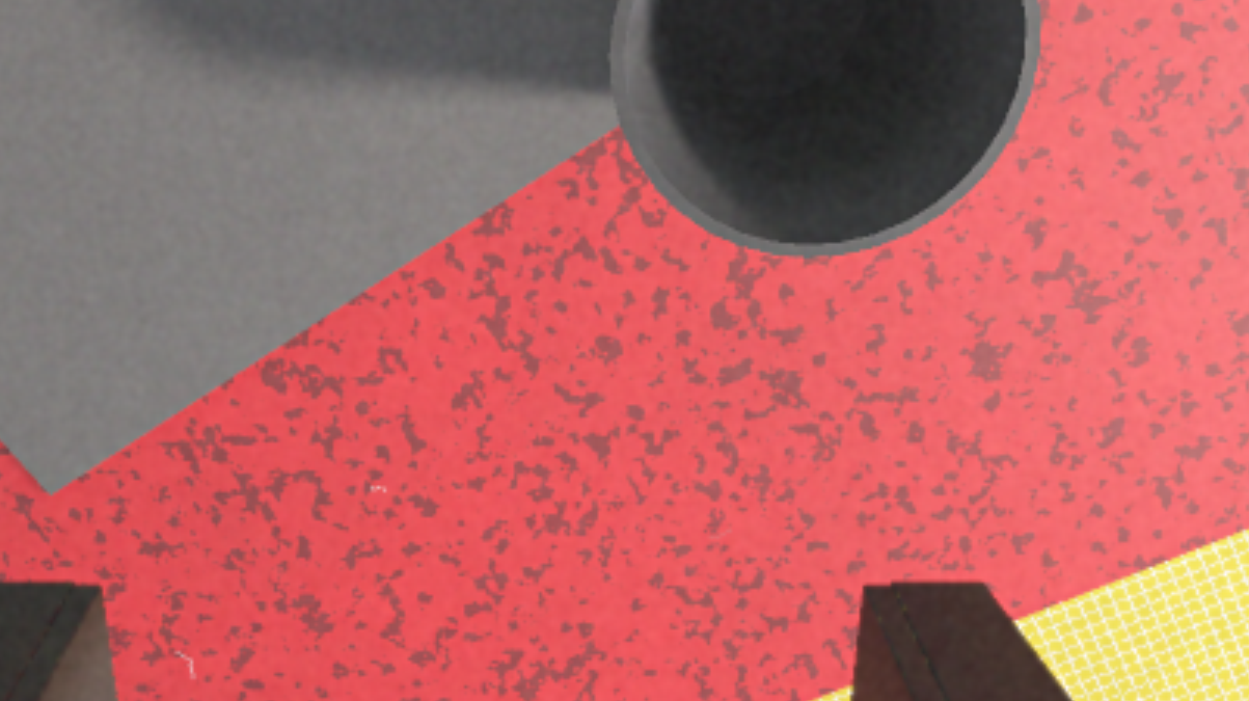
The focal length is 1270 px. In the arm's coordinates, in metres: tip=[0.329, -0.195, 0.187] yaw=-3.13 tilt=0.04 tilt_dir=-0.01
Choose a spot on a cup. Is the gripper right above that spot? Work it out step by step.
Cup: pixel (826, 45)
Where the gripper would land: (546, 73)
Offset right in the image ~ 0.076 m
Offset up in the image ~ 0.009 m
Image right, in the arm's axes = (cos(yaw), sin(yaw)) = (cos(-3.13), sin(-3.13)) = (-1.000, -0.012)
Image up, in the arm's axes = (-sin(yaw), cos(yaw)) = (0.012, -1.000)
Move = offset right * image right + offset up * image up = 0.076 * (-1.000, -0.012) + 0.009 * (0.012, -1.000) = (-0.076, -0.010) m
New position = tip + move = (0.329, -0.195) + (-0.076, -0.010) = (0.253, -0.205) m
Length of the move = sqrt((-0.076)**2 + (-0.010)**2) = 0.077 m
Lined up (within 0.02 m)? 0.077 >= 0.02, so no
